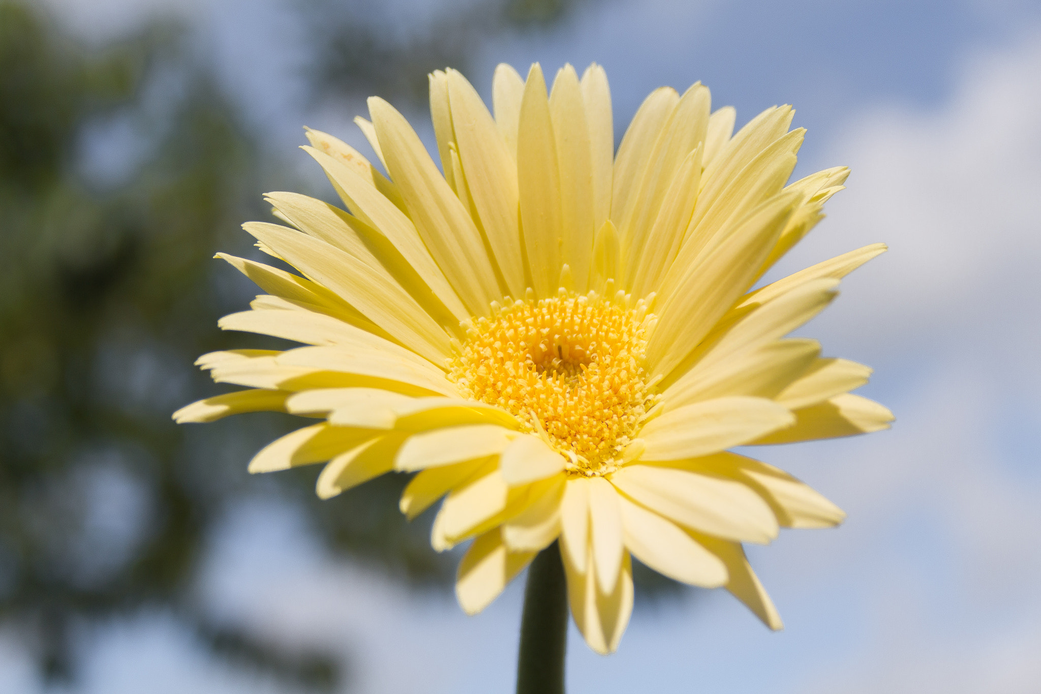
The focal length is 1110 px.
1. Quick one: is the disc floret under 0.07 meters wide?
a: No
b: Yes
b
